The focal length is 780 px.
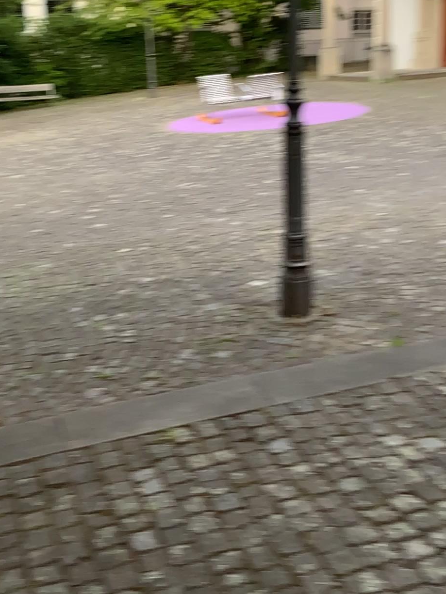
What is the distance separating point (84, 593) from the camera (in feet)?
7.48

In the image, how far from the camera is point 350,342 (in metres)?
4.06

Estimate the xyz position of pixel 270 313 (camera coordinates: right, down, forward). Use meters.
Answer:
(0.28, 0.10, 4.65)

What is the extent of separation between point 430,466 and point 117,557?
112 cm

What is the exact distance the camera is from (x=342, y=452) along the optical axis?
2.91 metres

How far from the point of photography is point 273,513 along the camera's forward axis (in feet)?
8.44

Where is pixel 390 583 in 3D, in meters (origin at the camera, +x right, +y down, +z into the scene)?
(0.46, 0.79, 2.23)

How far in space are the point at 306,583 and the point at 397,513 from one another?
1.44 ft

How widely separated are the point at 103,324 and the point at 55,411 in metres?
1.13

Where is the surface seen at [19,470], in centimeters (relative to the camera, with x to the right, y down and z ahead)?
(-76, 64, 294)

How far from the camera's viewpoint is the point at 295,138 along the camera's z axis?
4.31 metres

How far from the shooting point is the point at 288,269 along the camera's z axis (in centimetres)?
453

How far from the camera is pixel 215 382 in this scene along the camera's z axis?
3699mm

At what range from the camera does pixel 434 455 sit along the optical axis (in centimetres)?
284

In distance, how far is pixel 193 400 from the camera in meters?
3.48
